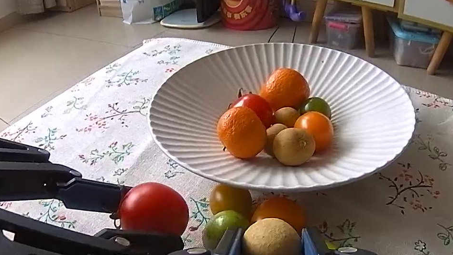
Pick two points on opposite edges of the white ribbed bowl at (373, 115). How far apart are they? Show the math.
Real span ≈ 19.7 cm
Edge pixels: (148, 117), (414, 117)
Apparent span = 414 − 148 = 266 px
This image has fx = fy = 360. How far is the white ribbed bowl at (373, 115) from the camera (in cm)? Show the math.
Depth = focal length × real span / apparent span = 360 × 19.7 / 266 = 26.7 cm
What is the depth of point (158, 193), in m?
0.183
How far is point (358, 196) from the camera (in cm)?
23.9
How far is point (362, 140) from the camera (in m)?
0.257
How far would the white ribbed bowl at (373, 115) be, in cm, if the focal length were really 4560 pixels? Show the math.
Depth = focal length × real span / apparent span = 4560 × 19.7 / 266 = 337.7 cm
